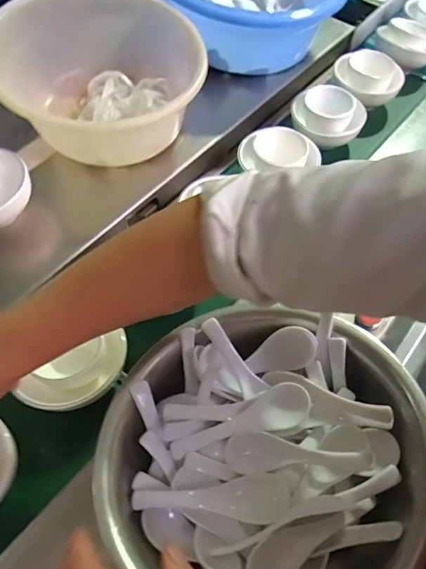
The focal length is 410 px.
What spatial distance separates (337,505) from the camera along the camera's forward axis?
28.3cm

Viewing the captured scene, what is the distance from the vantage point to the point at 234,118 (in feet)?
2.398

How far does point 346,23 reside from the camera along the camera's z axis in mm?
760

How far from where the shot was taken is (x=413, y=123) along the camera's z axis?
624mm

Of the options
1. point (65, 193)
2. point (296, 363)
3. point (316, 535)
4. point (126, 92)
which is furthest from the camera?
point (65, 193)

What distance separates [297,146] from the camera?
575 millimetres

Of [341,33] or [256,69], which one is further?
[341,33]

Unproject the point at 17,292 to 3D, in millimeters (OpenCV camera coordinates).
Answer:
(-265, 15, 589)

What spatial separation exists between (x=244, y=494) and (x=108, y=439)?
0.376 ft

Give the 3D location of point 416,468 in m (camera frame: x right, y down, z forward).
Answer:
(0.158, 0.144, 0.289)

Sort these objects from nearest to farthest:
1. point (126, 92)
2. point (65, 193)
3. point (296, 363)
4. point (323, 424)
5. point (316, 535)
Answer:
point (316, 535), point (323, 424), point (296, 363), point (126, 92), point (65, 193)

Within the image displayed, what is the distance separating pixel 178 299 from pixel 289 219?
106 mm

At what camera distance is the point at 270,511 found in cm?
29.9

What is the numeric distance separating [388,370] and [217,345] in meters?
0.147

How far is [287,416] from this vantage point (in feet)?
1.082

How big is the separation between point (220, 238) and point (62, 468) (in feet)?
1.292

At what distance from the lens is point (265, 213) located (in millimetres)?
243

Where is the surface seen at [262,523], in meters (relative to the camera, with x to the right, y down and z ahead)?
(0.038, 0.184, 0.294)

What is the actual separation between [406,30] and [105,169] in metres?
0.561

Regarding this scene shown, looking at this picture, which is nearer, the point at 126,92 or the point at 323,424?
the point at 323,424

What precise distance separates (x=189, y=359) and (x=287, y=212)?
17.9 cm

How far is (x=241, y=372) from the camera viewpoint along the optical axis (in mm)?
358

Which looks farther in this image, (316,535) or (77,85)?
(77,85)
